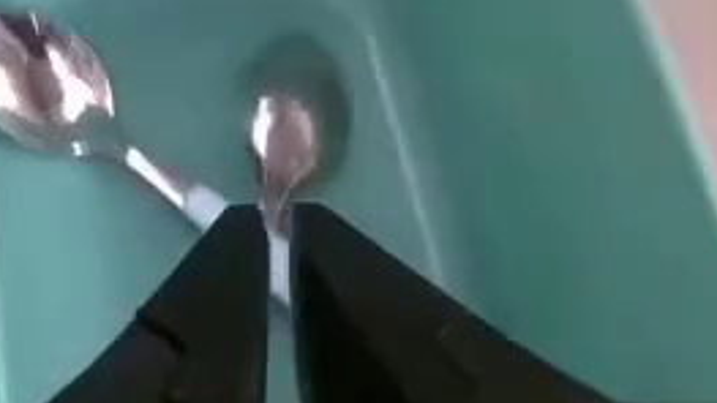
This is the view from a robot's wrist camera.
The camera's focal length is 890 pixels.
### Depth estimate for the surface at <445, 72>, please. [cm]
22.5 centimetres

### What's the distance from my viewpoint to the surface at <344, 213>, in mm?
228 millimetres

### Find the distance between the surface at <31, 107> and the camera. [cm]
19.9 centimetres

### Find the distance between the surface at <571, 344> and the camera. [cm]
20.4 centimetres

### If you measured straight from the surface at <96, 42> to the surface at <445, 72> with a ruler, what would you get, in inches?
3.5 inches

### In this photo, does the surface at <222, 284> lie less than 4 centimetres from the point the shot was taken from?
no

